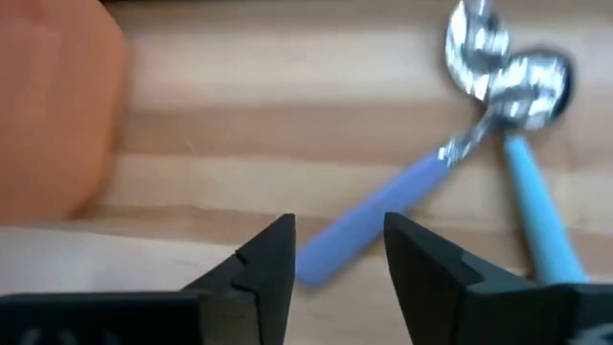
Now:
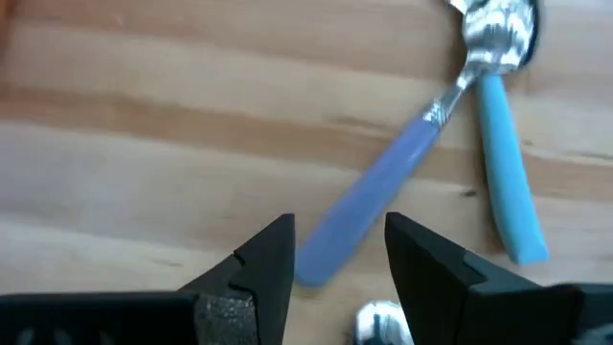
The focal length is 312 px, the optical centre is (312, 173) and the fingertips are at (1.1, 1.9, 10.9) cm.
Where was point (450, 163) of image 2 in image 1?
[492, 245]
